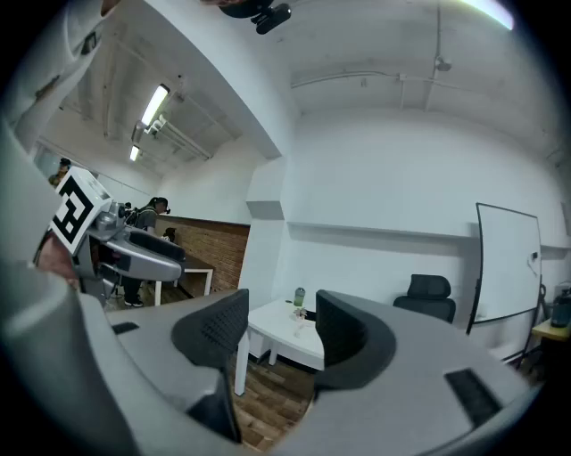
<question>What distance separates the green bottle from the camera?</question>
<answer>approximately 100.6 cm</answer>
